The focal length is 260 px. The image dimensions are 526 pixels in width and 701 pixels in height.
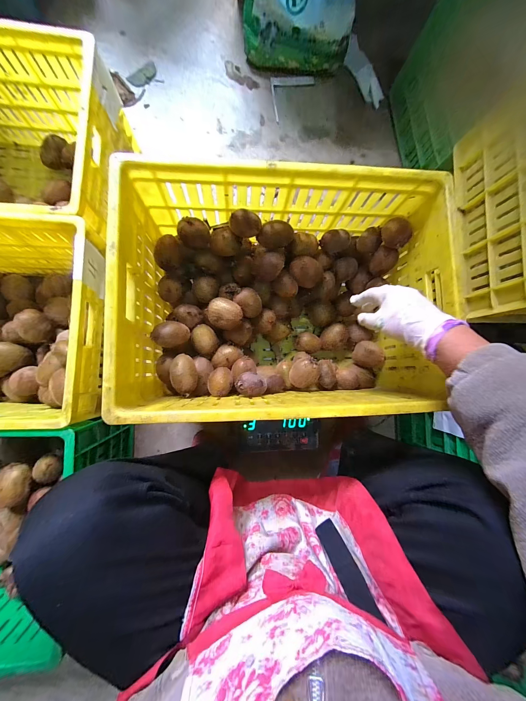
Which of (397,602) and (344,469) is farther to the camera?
(344,469)

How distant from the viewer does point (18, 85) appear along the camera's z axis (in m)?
0.559

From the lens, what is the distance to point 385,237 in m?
0.463

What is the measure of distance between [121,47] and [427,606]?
55.36 inches

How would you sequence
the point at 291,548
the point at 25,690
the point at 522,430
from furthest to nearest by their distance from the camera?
the point at 25,690 > the point at 291,548 > the point at 522,430

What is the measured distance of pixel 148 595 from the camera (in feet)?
0.953

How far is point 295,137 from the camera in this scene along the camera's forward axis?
2.584 ft

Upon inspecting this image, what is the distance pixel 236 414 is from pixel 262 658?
0.669 feet

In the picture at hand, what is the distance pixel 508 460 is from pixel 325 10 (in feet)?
3.500

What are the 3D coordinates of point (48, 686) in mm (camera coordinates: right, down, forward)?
(-496, 778, 600)

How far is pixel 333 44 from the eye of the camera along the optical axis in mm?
720

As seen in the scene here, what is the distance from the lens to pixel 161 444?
66.6 centimetres

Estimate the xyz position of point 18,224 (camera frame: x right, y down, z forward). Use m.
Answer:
(-0.422, -0.218, 0.447)

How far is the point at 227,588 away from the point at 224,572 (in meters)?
0.017

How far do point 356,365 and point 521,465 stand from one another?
1.152ft

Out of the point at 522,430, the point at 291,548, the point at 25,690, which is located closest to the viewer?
the point at 522,430

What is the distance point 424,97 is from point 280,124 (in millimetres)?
393

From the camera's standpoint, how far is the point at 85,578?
10.44 inches

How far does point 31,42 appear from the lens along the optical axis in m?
0.488

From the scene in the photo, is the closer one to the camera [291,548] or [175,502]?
[175,502]

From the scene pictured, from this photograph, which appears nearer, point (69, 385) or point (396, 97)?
point (69, 385)

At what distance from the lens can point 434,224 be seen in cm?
40.9

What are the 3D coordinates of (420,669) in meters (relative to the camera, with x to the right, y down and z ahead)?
(0.134, 0.272, 0.220)
